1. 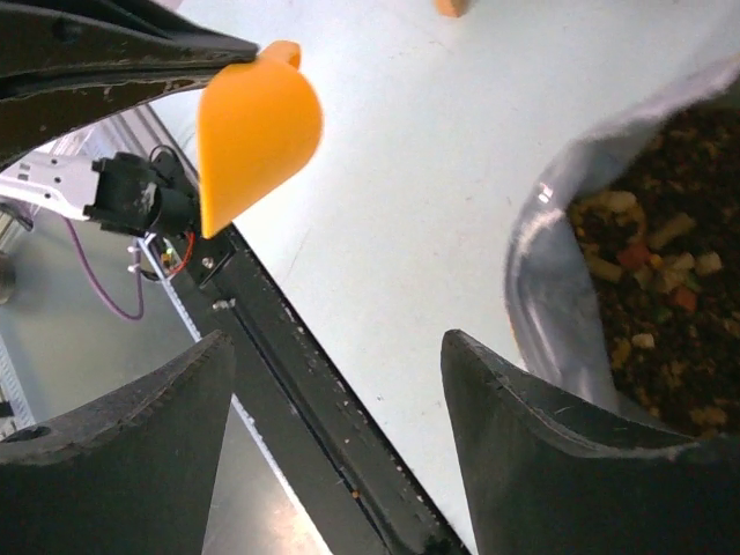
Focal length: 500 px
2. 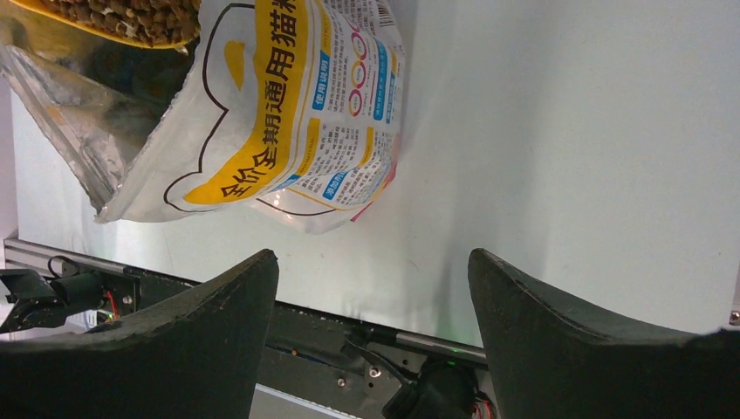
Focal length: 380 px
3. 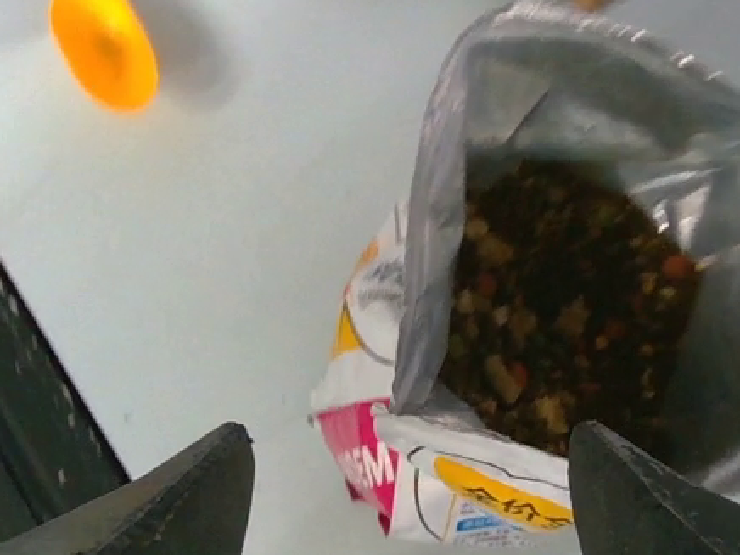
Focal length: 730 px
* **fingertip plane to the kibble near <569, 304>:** 23.1 cm
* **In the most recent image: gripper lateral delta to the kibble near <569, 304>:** right 10.0 cm
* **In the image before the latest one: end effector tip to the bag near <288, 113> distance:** 10.8 cm
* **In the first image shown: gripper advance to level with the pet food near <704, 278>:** 10.0 cm
